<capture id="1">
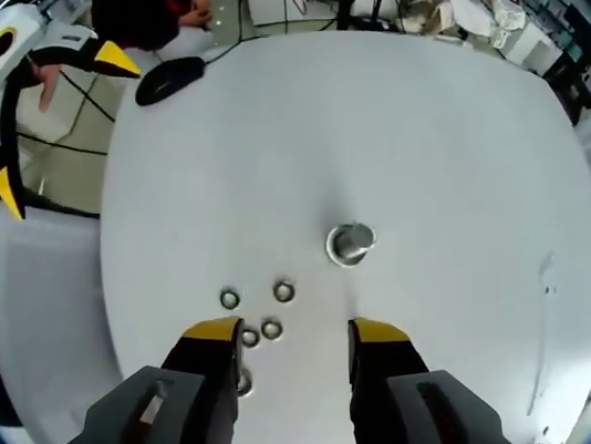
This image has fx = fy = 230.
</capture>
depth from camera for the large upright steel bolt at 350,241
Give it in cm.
It's roughly 14.8cm from the lens.
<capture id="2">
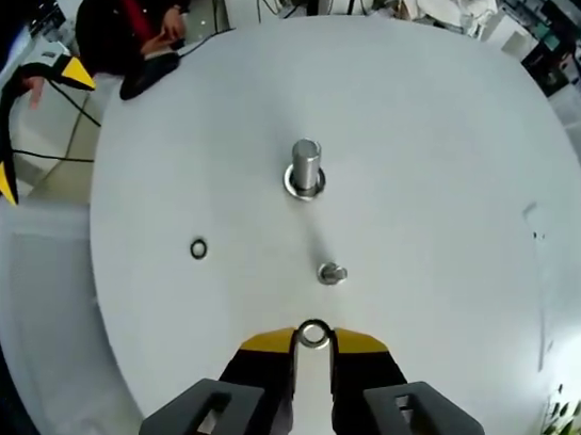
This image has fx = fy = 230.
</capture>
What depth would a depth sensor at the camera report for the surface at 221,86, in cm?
It's about 24.4cm away.
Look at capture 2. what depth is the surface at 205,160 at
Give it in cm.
Somewhere near 21.7cm.
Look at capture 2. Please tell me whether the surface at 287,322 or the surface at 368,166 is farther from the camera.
Farther: the surface at 368,166
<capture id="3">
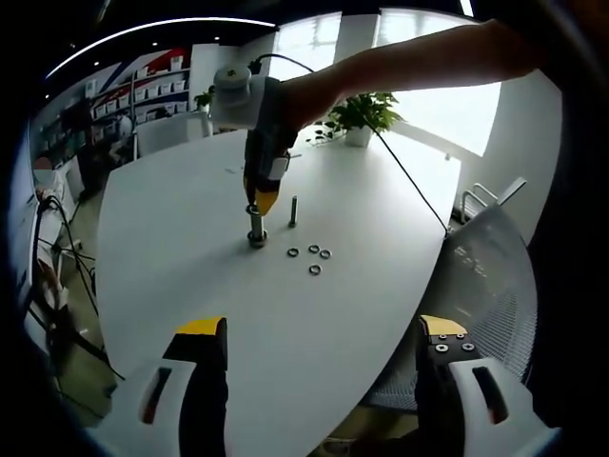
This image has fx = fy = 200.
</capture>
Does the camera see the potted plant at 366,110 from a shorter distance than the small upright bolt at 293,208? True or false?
False
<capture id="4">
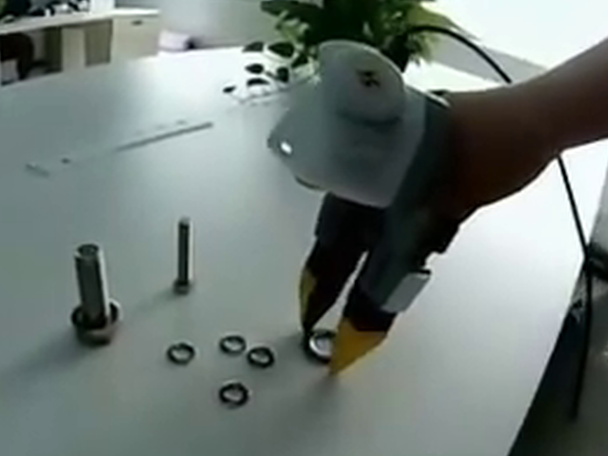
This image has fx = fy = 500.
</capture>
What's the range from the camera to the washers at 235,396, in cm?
I'd say 29.1cm.
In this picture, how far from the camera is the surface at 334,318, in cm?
About 37.6cm from the camera.
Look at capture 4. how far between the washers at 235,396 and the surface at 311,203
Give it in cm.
Looks like 30.4cm.
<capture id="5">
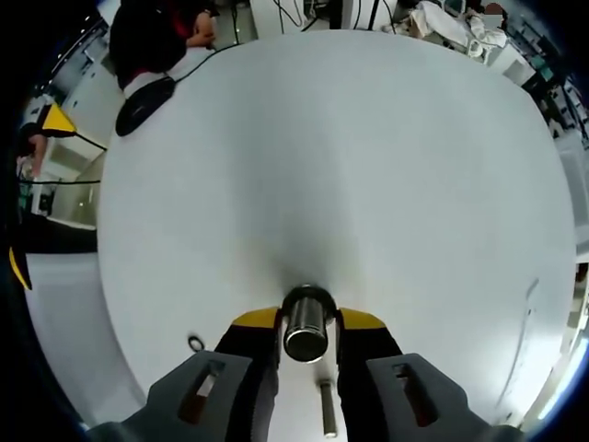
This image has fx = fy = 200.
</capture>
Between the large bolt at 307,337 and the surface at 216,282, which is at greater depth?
My answer is the surface at 216,282.
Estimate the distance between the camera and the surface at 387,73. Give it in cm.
15.4cm or so.
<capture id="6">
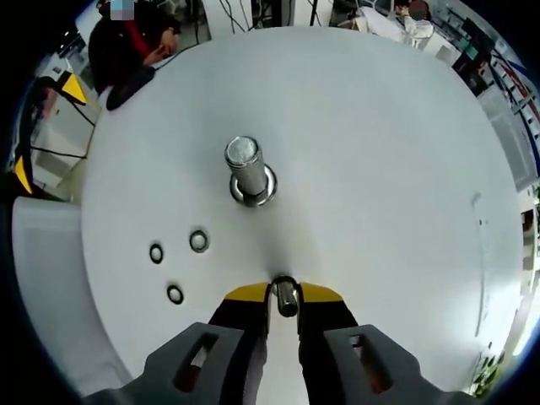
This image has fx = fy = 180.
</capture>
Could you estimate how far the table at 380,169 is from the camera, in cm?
Around 15.4cm.
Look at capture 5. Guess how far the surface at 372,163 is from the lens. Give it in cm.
14.2cm from the camera.
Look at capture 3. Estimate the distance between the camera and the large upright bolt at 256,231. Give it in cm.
It's 30.9cm away.
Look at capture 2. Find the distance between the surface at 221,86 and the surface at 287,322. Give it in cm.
Around 27.7cm, point to point.
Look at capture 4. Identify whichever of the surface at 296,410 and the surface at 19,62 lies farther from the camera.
I'd go with the surface at 19,62.
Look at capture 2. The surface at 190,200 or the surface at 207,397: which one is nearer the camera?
The nearer one is the surface at 207,397.
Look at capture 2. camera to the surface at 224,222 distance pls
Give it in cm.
Somewhere near 20.0cm.
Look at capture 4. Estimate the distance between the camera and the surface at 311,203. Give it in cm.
It's roughly 56.1cm from the lens.
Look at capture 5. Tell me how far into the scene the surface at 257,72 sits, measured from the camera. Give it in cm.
About 16.1cm from the camera.
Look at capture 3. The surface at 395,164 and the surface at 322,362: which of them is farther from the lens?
The surface at 395,164 sits farther back.
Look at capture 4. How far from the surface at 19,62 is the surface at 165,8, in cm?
It comes to 130.6cm.
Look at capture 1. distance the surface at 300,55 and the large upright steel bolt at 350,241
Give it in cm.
~26.9cm
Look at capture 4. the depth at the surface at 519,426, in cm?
It's roughly 30.3cm from the lens.
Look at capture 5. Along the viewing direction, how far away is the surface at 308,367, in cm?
That's 12.4cm.
